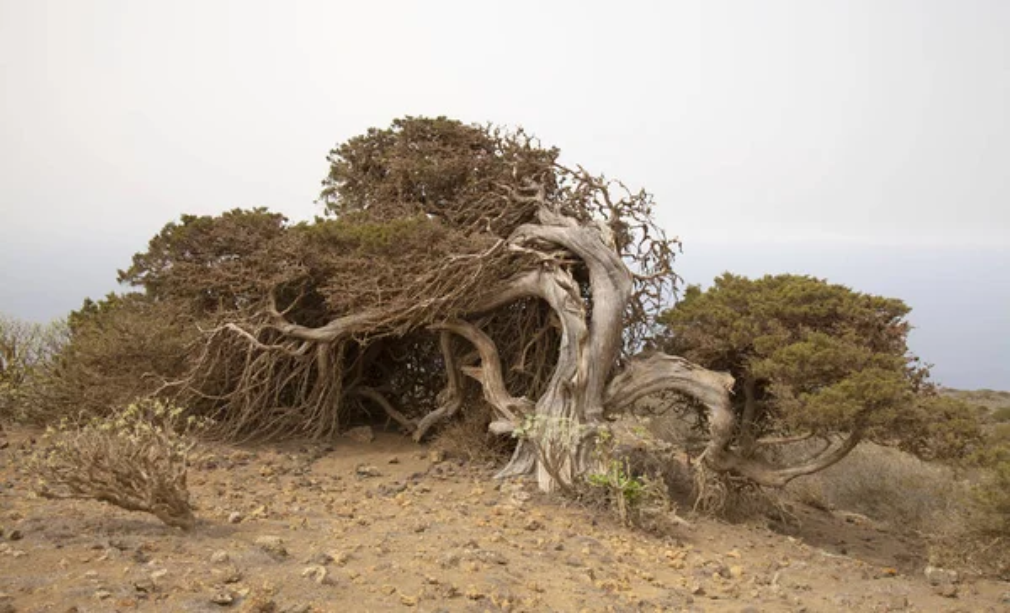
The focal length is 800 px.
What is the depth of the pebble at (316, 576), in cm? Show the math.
Edges: (301, 574), (331, 574)
Physical size: about 18.5 cm
Size in the image = 331 - 301 = 30 px
Depth = focal length * physical size / size in the image = 800 * 18.5 / 30 = 493.3 cm
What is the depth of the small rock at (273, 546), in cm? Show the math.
Edges: (257, 538), (288, 554)
Physical size: about 25.0 cm
Size in the image = sqrt((288 - 257)^2 + (554 - 538)^2) = 35 px
Depth = focal length * physical size / size in the image = 800 * 25.0 / 35 = 571.4 cm
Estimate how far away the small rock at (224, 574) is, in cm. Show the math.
Edges: (212, 576), (241, 573)
Physical size: about 17.6 cm
Size in the image = sqrt((241 - 212)^2 + (576 - 573)^2) = 29 px
Depth = focal length * physical size / size in the image = 800 * 17.6 / 29 = 485.5 cm
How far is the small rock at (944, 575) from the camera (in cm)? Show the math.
Edges: (923, 573), (960, 580)
Physical size: about 33.0 cm
Size in the image = sqrt((960 - 923)^2 + (580 - 573)^2) = 38 px
Depth = focal length * physical size / size in the image = 800 * 33.0 / 38 = 694.7 cm
